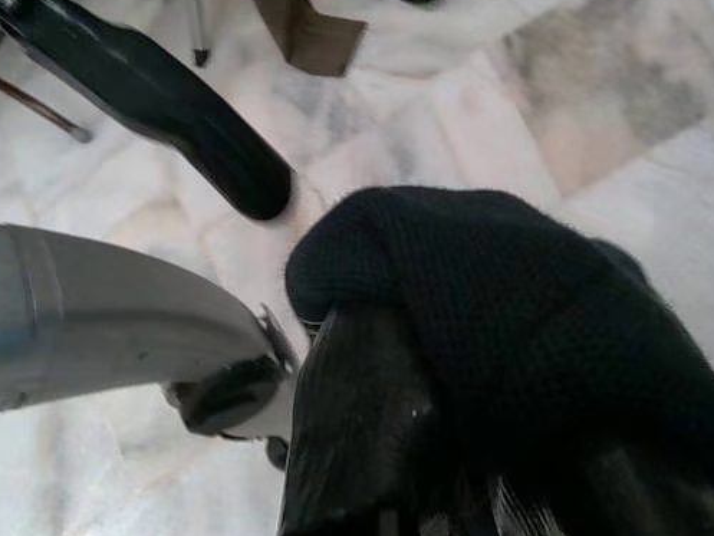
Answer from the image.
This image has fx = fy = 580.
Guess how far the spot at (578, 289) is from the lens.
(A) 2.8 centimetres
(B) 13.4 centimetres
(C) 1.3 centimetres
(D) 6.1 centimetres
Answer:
D
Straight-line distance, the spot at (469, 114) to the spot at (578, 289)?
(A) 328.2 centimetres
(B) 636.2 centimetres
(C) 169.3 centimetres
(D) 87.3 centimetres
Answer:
D
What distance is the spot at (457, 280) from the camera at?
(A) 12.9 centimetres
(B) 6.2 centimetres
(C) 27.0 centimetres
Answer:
B
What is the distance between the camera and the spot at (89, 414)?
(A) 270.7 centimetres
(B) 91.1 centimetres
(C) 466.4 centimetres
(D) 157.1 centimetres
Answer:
B
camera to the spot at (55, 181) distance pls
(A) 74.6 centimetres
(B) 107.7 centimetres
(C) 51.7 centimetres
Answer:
B
